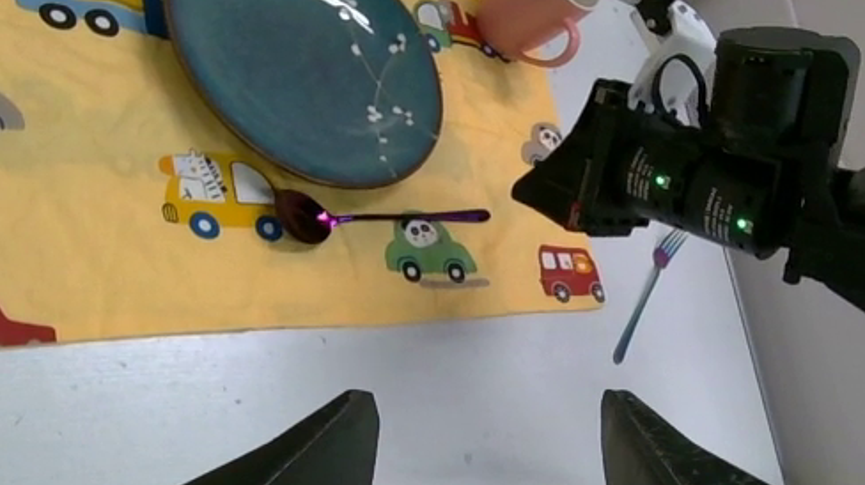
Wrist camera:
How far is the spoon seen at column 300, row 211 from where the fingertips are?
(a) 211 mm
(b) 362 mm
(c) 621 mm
b
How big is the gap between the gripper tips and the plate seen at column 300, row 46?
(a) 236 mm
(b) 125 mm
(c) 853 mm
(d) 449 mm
d
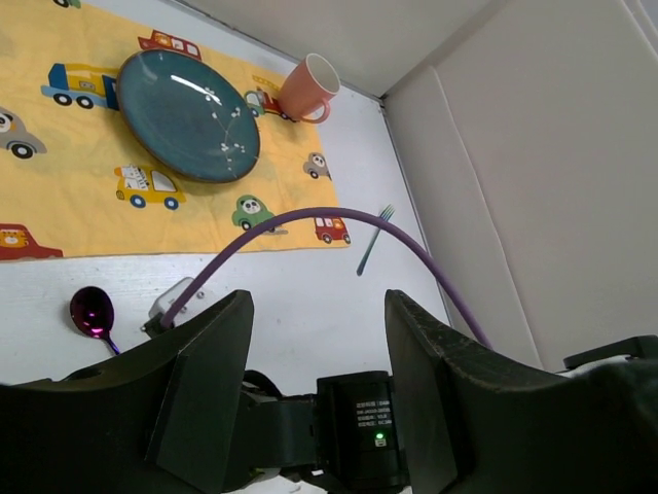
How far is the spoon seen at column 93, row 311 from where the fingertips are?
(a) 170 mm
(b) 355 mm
b
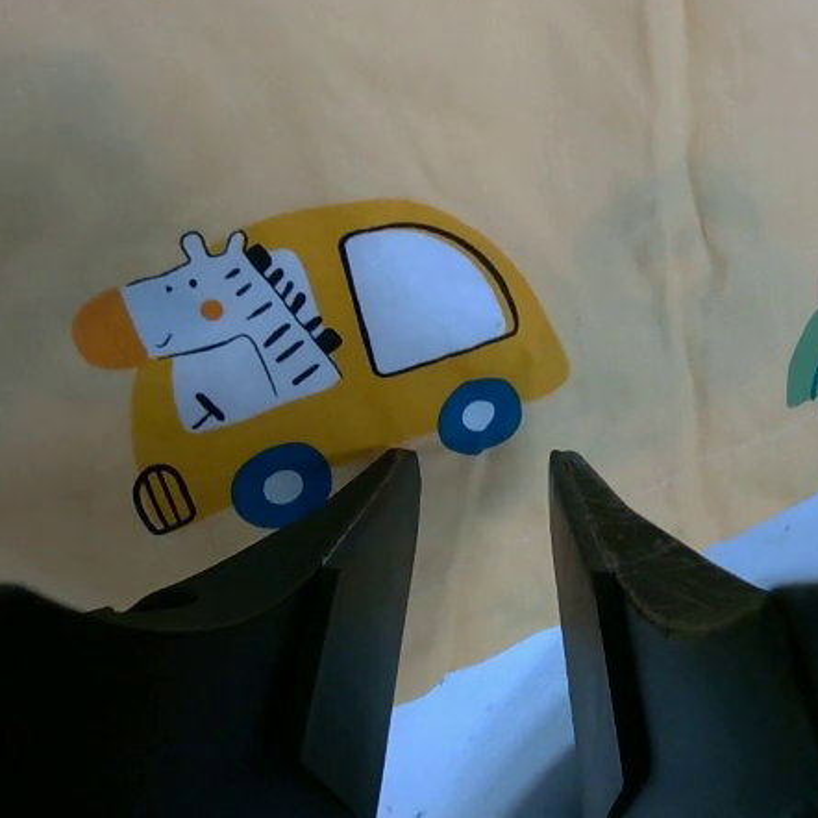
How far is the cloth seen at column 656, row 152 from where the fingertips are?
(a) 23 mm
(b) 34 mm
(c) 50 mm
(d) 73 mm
d
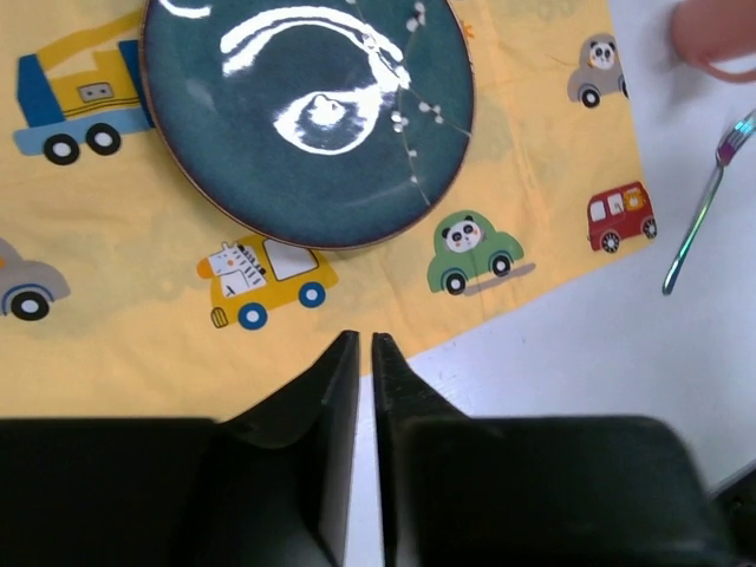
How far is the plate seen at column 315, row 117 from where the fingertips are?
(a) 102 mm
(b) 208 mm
b
